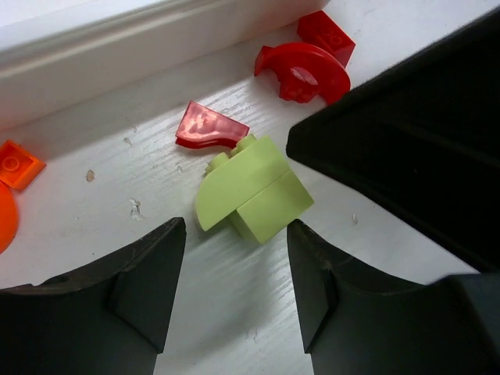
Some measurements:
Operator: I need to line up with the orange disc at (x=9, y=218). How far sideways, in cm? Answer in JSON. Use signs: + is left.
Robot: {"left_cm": 10.0}
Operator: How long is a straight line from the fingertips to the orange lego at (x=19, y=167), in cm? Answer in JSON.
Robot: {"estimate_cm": 10.2}
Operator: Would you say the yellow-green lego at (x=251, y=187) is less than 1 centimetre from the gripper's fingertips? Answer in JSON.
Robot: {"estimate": false}
